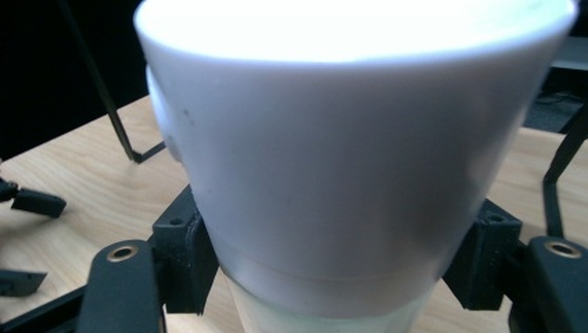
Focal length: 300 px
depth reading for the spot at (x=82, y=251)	245 millimeters.
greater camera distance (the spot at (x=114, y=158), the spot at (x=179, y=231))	The spot at (x=114, y=158).
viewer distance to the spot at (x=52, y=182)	315 millimeters.
